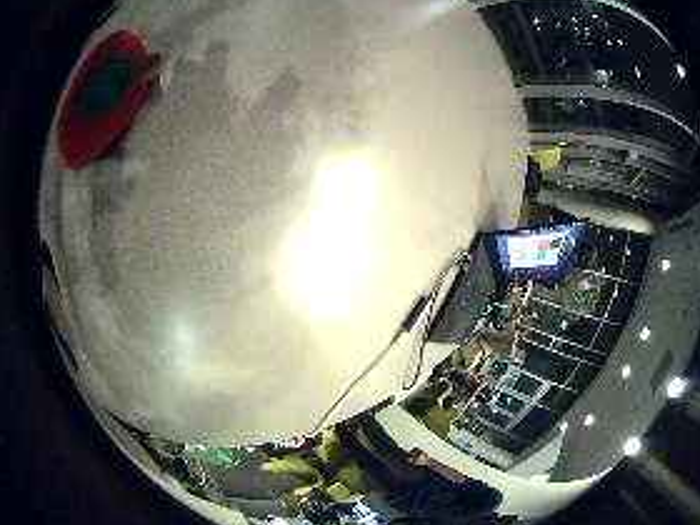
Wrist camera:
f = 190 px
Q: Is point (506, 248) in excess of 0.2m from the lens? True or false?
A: true
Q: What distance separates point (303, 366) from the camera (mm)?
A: 201
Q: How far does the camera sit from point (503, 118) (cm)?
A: 29.1
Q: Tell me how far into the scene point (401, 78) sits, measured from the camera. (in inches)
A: 5.1
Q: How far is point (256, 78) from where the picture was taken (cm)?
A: 8.1
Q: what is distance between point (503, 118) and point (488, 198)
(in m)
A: 0.249
